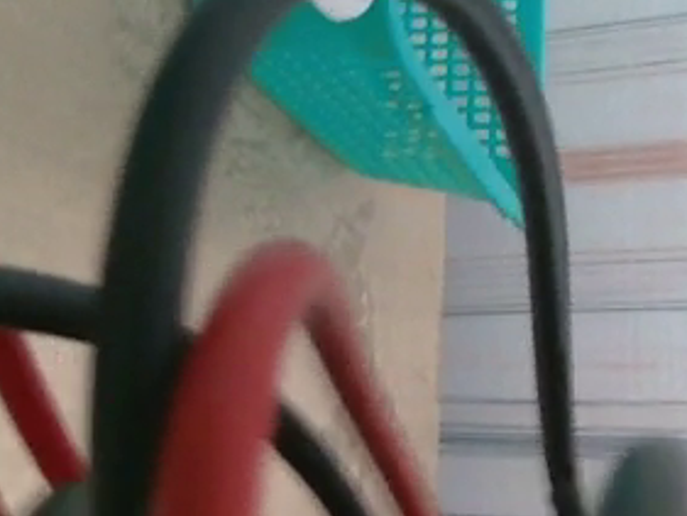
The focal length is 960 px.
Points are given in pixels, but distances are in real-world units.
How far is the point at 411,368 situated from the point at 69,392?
36.4cm

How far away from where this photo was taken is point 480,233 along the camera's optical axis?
818 mm

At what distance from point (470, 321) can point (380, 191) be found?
0.728 ft

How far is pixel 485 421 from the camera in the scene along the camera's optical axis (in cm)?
78.1

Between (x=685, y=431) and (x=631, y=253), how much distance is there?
0.146 meters

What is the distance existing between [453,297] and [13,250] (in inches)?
21.43

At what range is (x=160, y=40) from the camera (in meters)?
0.397

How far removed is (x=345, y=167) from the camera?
22.48 inches

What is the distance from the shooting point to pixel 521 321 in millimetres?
788

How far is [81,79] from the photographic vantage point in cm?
34.9

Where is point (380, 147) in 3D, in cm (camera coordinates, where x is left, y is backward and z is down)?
(-1.9, -50.0, -5.6)

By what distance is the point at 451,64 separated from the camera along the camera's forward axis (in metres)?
0.593

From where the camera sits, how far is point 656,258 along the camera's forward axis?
75.9cm

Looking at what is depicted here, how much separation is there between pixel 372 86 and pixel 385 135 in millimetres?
67

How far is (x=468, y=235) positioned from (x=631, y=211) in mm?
135

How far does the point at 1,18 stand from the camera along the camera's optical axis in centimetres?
31.1

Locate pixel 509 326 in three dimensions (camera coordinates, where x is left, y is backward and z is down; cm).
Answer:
(-13.7, -79.0, 5.7)

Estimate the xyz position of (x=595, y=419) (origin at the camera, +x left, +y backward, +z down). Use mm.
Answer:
(-198, -749, 128)
